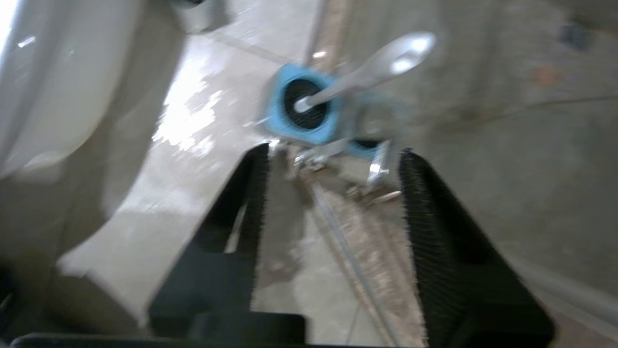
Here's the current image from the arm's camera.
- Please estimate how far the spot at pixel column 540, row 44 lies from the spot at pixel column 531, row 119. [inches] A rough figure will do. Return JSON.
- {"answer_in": 7}
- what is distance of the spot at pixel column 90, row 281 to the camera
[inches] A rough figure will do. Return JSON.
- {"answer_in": 24}
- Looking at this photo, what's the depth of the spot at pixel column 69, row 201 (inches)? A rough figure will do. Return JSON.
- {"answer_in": 23}
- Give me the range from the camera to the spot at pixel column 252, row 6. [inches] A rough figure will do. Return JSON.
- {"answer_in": 25}
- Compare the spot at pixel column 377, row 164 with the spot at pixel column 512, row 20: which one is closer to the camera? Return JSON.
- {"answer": "spot at pixel column 377, row 164"}
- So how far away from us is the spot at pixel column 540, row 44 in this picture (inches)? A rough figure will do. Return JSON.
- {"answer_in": 30}
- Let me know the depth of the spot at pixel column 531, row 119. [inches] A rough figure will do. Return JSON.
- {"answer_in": 31}
